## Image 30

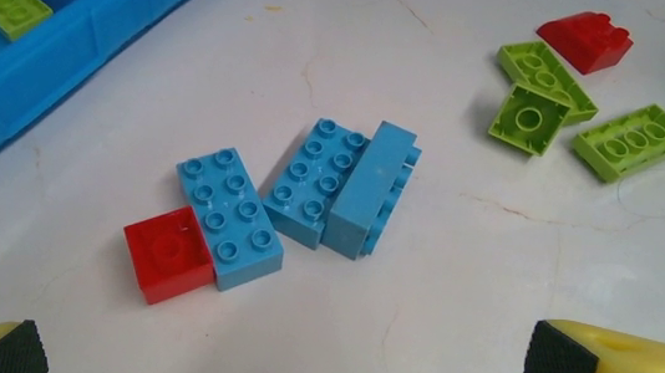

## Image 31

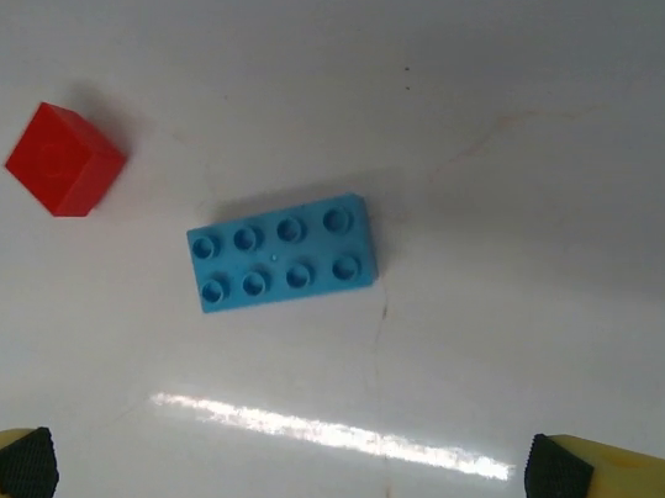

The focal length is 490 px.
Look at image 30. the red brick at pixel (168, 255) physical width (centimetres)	3.1
